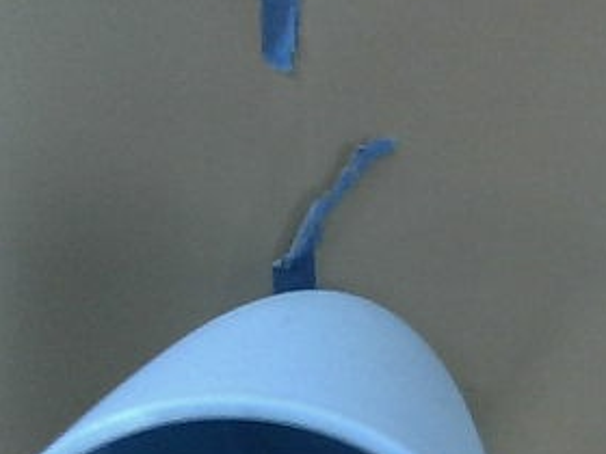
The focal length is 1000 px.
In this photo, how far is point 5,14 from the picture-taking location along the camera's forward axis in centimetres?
22.6

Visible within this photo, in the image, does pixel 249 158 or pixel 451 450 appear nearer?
pixel 451 450

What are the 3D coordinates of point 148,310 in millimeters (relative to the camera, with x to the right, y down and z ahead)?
(-35, 19, 236)

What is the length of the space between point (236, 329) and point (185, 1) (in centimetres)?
7.6

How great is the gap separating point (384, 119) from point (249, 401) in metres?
0.109

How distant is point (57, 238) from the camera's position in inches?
9.21

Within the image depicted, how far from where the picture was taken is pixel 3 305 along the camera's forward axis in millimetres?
237

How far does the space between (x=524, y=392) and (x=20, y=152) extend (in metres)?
0.128

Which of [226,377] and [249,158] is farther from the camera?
[249,158]

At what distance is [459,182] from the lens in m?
0.228

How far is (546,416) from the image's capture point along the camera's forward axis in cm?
23.6

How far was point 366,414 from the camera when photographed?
14.0cm

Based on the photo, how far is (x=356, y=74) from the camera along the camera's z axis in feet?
0.738

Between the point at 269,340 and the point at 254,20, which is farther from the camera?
the point at 254,20

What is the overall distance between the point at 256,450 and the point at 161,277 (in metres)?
0.046

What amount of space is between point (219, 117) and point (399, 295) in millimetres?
57

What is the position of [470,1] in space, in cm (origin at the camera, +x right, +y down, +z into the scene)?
(3.7, -5.0, 22.1)

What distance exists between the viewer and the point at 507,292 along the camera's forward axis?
23.1 cm

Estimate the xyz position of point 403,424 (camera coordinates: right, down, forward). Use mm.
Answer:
(15, 29, 146)

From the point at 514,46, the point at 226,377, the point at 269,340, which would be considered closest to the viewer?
the point at 226,377

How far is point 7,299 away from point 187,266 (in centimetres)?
4.1

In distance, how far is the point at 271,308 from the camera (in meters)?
0.212

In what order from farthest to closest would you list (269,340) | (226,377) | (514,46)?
(514,46) → (269,340) → (226,377)
